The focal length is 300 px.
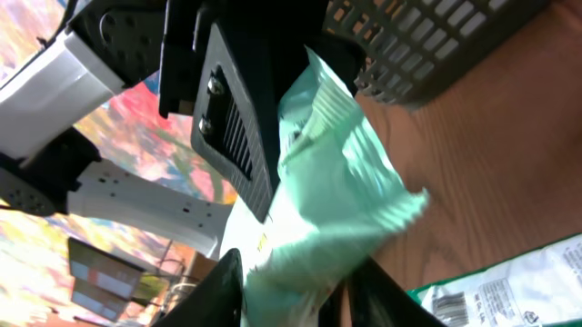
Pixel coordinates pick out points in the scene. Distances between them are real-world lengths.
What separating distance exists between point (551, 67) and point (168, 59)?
0.357 m

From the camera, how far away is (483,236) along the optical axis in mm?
272

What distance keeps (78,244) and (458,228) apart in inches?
59.14

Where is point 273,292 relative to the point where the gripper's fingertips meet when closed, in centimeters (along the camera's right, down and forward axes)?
(-0.4, -0.2, -2.1)

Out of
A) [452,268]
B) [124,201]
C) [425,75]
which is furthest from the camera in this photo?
[425,75]

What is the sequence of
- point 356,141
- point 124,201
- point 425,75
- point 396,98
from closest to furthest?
point 356,141 < point 124,201 < point 425,75 < point 396,98

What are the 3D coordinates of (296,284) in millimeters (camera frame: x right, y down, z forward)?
(2, 29, 70)

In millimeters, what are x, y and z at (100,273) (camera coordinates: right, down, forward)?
(-940, 560, 1463)

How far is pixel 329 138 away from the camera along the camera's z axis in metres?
0.075

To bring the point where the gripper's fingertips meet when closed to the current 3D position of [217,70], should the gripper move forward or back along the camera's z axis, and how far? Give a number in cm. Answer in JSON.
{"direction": "forward", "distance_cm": 1.8}

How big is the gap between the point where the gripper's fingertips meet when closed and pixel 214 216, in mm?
319

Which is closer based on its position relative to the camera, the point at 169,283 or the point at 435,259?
the point at 435,259

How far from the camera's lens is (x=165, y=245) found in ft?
5.208

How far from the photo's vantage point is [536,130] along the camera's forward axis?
27.4 cm

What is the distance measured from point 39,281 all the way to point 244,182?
106.12 inches

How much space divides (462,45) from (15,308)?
11.283 feet

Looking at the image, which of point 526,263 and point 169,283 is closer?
point 526,263

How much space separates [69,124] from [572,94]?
46.1 centimetres

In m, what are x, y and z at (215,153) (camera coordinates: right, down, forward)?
(-0.030, -0.003, 0.123)

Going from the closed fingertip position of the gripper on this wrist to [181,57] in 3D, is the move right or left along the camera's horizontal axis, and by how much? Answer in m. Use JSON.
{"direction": "left", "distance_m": 0.049}

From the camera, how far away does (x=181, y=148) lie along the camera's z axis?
44.51 inches

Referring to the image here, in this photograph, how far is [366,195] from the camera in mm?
65

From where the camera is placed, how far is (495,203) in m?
0.276

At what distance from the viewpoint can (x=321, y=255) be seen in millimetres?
61

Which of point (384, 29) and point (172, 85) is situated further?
point (384, 29)

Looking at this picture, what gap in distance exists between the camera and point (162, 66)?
13.6cm

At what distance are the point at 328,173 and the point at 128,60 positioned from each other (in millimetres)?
198
